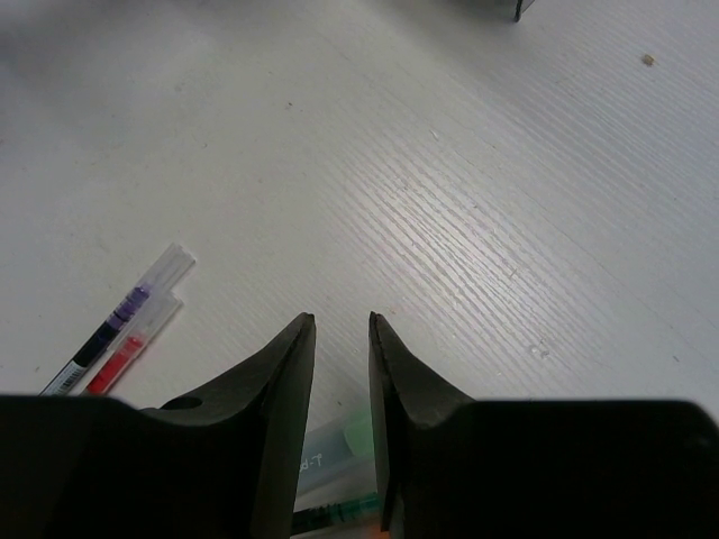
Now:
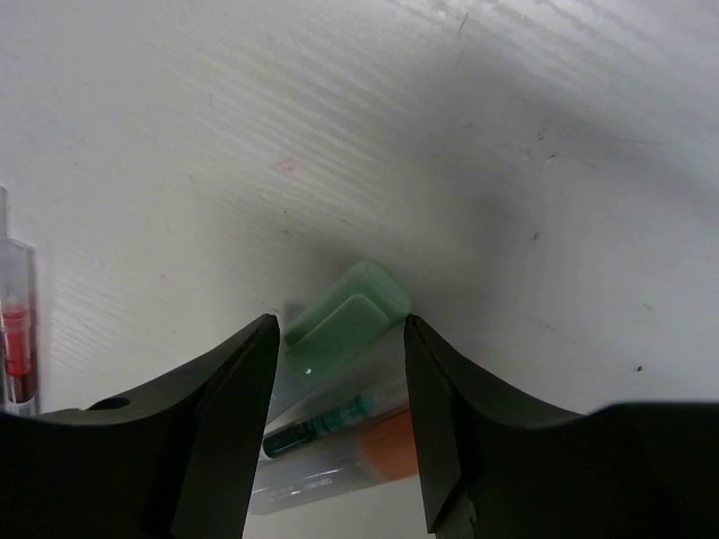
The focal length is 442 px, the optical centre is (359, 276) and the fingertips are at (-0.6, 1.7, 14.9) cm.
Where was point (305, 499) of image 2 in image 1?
out of view
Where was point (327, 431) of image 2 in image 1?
[341, 520]
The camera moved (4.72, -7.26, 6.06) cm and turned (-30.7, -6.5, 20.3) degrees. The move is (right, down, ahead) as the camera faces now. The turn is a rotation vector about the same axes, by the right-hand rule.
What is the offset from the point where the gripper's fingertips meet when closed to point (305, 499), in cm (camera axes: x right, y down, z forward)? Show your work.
In image 1: out of view, so can't triangulate
Estimated depth ≈ 19.0 cm
Right of the camera = (x − centre x) × depth / focal length = (305 − 359) × 19.0 / 442 = -2.3 cm
Down from the camera = (y − centre y) × depth / focal length = (499 − 276) × 19.0 / 442 = 9.6 cm
Offset = (right, down, depth) − fingertips = (-2.3, 9.6, 19.0) − (-0.6, 1.7, 14.9) = (-1.7, 7.9, 4.1) cm
Would closing now pinch that exact spot? no
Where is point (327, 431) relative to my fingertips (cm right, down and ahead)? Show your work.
In image 1: (341, 520)
Lens distortion: small
Corrected for the turn = (341, 520) rotated by (30.7, 6.5, -20.3) degrees = (427, 251)
Disparity in y = 251 − 431 = -180 px
Pixels from centre = 251 − 276 = -25 px
Depth = (focal length × move down − pixels from centre × move ahead) / disparity = (442 × (-7.26) − (-25) × 6.06) / (-180) = (-3208.92 − (-151.5)) / (-180) = -3057.42 / (-180) = 17.0 cm
Right of the camera = (x − centre x) × depth / focal length = (327 − 359) × 17.0 / 442 = -1.2 cm
Down from the camera = (y − centre y) × depth / focal length = (431 − 276) × 17.0 / 442 = 6.0 cm
Offset = (right, down, depth) − fingertips = (-1.2, 6.0, 17.0) − (-0.6, 1.7, 14.9) = (-0.6, 4.3, 2.1) cm
Would closing now pinch that exact spot? no
